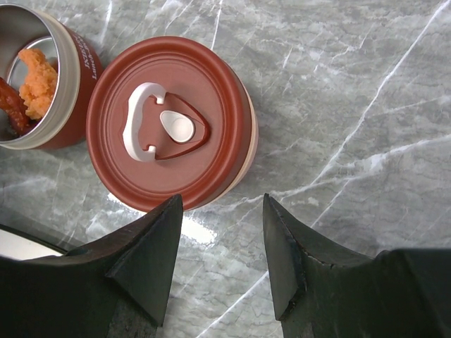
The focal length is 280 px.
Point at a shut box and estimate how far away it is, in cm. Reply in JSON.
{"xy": [232, 151], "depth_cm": 16.2}
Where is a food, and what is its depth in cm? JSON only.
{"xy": [39, 70], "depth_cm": 23.1}
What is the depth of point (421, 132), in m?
0.205
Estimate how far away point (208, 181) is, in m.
0.167
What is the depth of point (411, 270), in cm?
3.2
